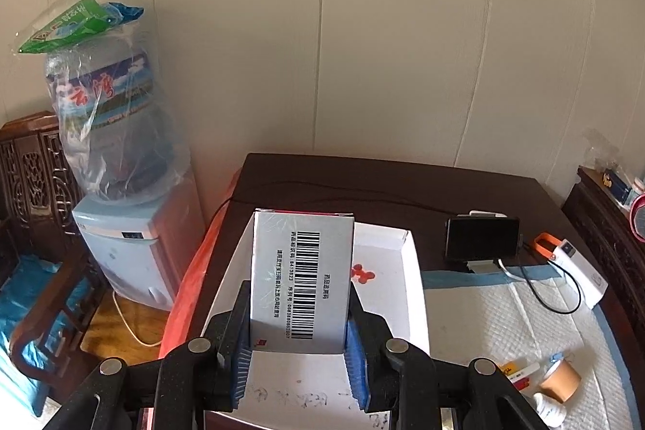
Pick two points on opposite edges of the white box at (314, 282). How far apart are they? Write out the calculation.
Real span ≈ 3.1 cm
Edge pixels: (251, 279), (349, 285)
Span in pixels = √((349 - 251)² + (285 - 279)²) = 98 px
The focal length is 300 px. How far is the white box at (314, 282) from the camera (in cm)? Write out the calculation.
Depth = focal length · real span / span in pixels = 300 · 3.1 / 98 = 9.5 cm
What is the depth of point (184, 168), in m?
0.613
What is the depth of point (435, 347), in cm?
32.2
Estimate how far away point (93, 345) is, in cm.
65.1
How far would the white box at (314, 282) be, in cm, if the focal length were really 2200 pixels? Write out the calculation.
Depth = focal length · real span / span in pixels = 2200 · 3.1 / 98 = 69.6 cm
